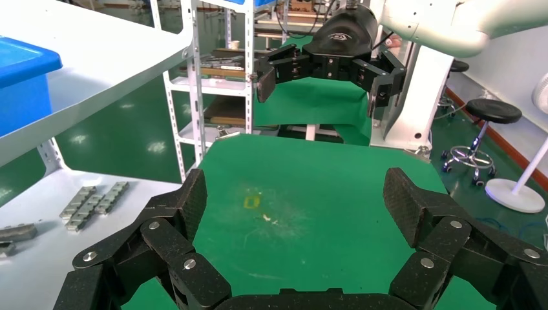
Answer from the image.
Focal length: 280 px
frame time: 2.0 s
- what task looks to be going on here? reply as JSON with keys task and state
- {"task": "none apparent", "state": "jaws open over a bare green surface"}
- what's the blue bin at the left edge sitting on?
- It's sitting on a white shelf.
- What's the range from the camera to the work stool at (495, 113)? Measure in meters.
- 2.13 metres
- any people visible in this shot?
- No, nobody in view.
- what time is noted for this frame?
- The frame time is 2.0 s.
